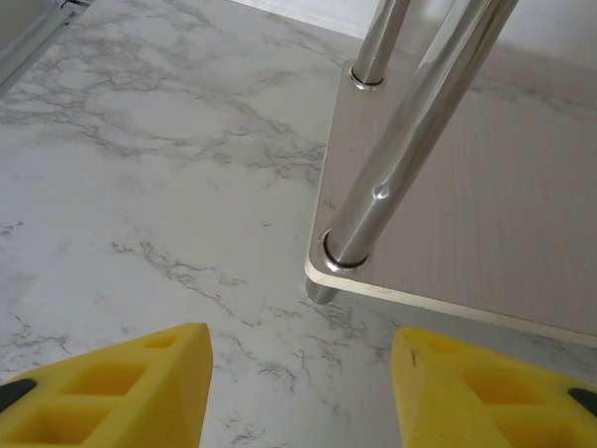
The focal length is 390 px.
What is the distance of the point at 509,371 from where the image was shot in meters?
0.069

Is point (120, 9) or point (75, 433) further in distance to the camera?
point (120, 9)

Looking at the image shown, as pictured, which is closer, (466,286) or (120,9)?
(466,286)

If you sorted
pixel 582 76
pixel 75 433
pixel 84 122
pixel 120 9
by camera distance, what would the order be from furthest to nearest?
pixel 582 76 → pixel 120 9 → pixel 84 122 → pixel 75 433

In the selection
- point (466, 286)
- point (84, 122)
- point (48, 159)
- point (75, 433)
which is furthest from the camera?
point (84, 122)

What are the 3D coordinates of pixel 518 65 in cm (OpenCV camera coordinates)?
(25.0, -18.0, 43.5)

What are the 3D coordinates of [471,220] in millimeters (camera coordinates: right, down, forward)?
(114, -2, 254)

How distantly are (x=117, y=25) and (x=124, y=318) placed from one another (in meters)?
0.307

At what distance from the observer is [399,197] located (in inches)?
6.49

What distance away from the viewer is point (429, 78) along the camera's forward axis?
0.386 feet

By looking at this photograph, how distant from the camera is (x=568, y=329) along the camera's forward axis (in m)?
0.225

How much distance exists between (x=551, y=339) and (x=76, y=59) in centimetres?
47.2

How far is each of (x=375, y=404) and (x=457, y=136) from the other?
0.663ft

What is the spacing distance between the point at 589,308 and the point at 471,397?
0.761ft

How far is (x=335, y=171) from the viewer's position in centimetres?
25.5

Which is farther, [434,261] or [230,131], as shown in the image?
[230,131]

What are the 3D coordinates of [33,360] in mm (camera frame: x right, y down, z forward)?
(-157, 81, 227)

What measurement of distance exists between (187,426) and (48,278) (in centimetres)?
22.4

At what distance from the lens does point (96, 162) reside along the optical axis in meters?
0.304

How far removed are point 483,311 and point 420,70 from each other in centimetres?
15.6

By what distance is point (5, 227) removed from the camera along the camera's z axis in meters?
0.265

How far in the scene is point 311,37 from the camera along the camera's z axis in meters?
0.434

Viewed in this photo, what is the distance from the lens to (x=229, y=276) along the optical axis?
0.901 ft
